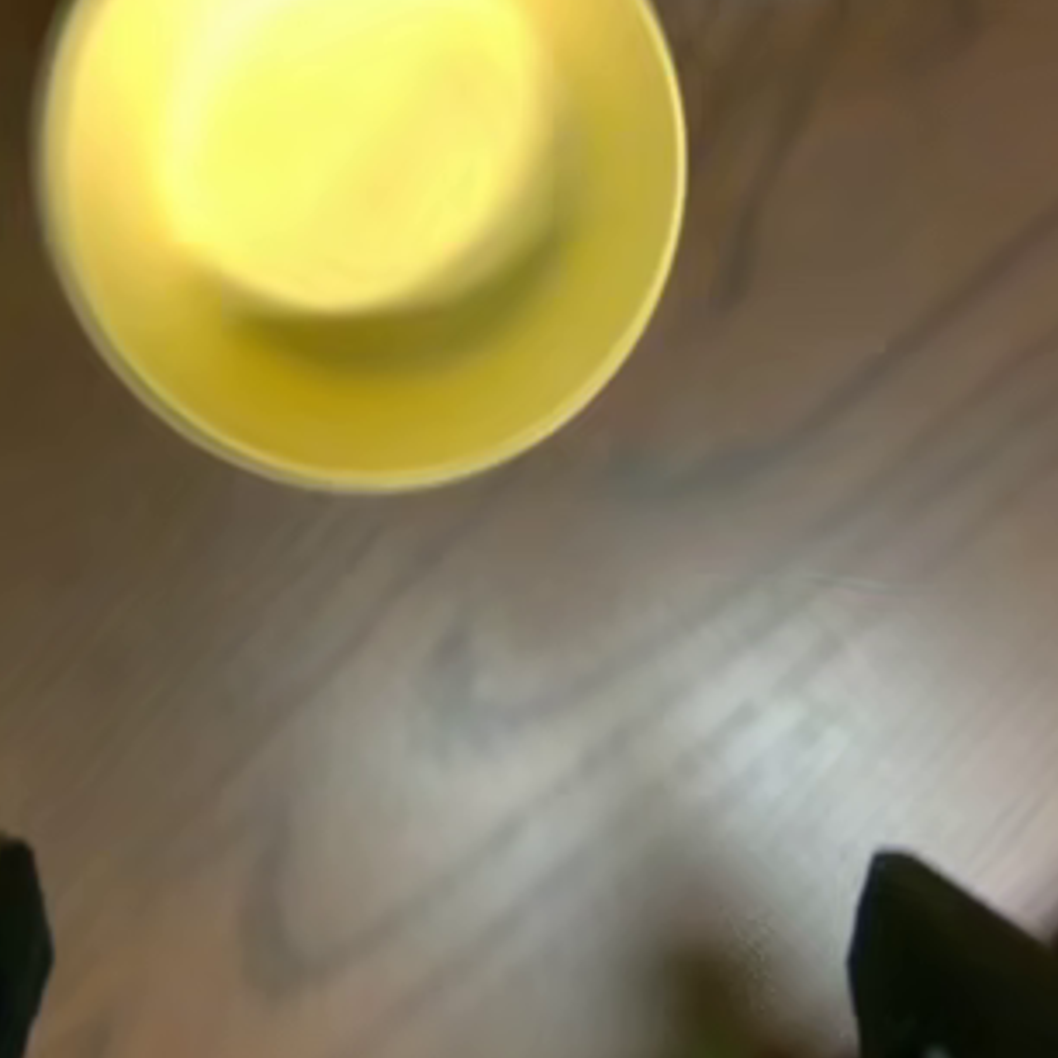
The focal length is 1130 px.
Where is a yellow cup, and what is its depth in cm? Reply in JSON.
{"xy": [361, 157], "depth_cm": 24.8}
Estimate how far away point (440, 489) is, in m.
0.273
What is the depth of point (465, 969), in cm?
31.9
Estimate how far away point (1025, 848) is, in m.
0.312
